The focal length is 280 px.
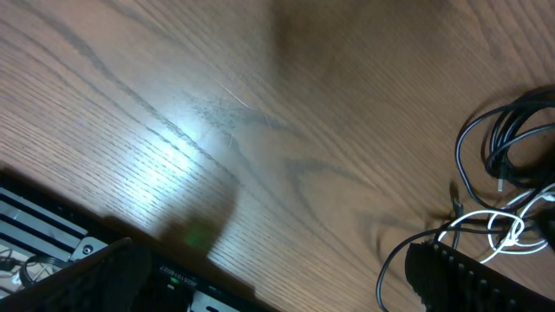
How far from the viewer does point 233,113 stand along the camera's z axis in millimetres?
280

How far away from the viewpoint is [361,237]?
1.108 ft

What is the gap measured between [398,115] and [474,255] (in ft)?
0.73

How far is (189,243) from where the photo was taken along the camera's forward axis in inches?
12.59

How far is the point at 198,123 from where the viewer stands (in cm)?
28.0

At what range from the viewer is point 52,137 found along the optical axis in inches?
10.68

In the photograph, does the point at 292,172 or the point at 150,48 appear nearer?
the point at 150,48

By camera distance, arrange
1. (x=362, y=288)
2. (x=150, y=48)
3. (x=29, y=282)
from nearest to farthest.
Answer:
(x=150, y=48) → (x=29, y=282) → (x=362, y=288)

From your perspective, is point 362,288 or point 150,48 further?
point 362,288

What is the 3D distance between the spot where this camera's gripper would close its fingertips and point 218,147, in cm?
20.8

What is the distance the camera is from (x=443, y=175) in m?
0.32

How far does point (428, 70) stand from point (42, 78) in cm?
37.1

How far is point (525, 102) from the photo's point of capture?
0.991 ft

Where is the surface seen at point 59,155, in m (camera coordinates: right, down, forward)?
(-0.219, -0.001, 0.277)

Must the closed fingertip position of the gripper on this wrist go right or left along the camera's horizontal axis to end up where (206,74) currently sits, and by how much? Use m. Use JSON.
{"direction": "left", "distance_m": 0.068}

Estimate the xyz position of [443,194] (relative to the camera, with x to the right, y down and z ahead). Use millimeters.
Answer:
(193, 45, 330)

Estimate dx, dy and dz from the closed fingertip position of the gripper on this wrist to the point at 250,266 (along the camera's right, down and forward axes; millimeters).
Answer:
(-34, 98, 241)

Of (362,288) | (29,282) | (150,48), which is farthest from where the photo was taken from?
(362,288)

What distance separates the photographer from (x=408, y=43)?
275mm

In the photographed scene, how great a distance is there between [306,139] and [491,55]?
0.21 metres

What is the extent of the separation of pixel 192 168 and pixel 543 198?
0.42m

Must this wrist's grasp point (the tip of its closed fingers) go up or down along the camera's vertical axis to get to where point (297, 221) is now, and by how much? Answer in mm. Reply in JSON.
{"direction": "down", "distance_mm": 41}

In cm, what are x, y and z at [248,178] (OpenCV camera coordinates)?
(-3.4, 2.3, 30.2)

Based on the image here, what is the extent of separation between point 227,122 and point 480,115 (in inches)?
10.74

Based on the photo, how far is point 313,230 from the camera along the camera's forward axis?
329mm

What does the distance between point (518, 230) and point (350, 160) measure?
238 millimetres

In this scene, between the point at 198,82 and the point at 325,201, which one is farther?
the point at 325,201
